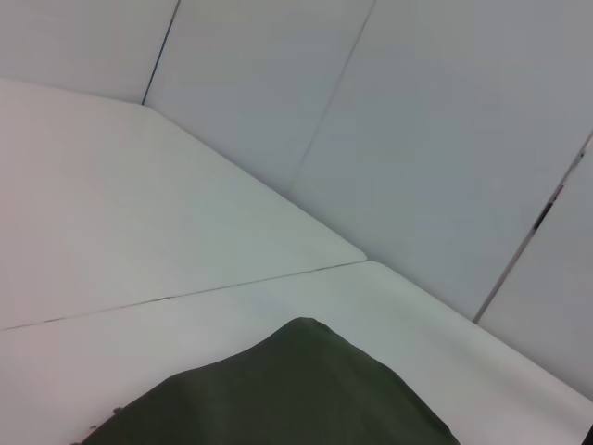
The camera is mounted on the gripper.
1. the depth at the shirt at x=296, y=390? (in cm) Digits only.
44.1
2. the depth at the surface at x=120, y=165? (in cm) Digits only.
75.6
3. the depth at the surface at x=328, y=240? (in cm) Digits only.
86.9
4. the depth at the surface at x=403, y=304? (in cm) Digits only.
75.9
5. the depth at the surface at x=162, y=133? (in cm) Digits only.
99.3
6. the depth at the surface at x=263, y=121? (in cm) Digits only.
100.4
